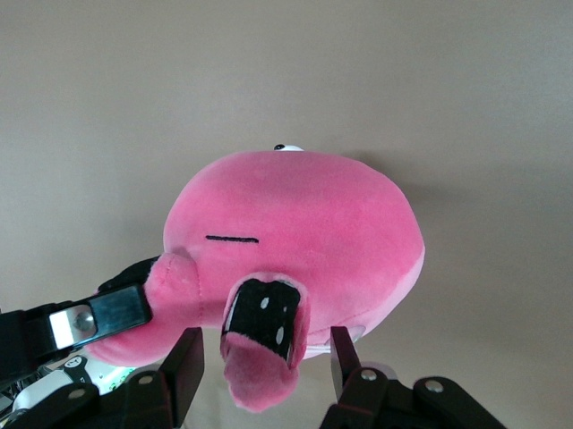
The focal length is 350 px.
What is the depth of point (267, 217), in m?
0.181
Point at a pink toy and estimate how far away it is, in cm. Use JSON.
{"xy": [291, 245], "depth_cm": 17.6}
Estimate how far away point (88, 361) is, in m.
0.890
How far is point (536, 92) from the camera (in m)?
0.420
